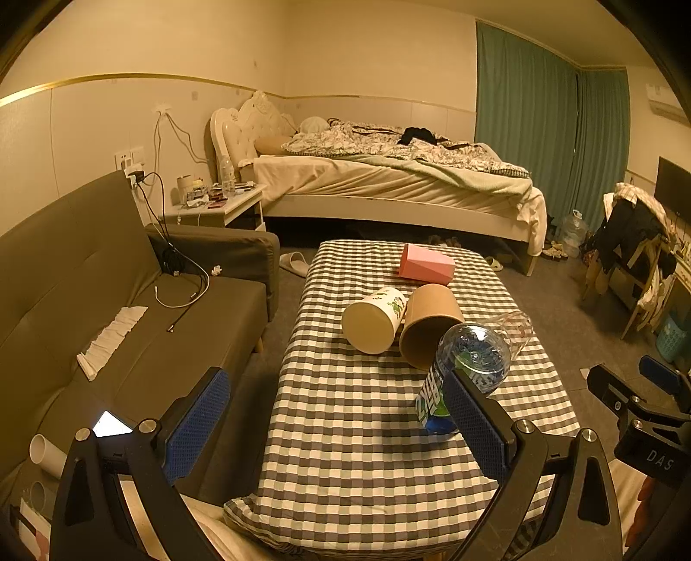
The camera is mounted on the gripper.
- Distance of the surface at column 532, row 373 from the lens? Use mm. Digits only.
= 294
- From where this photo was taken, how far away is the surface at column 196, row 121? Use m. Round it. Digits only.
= 1.11
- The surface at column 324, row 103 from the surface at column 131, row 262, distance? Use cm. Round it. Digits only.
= 258
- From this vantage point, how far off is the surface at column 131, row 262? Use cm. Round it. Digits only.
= 74
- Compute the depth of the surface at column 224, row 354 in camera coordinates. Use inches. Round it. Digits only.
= 24
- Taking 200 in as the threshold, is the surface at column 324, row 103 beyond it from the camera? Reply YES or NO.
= NO
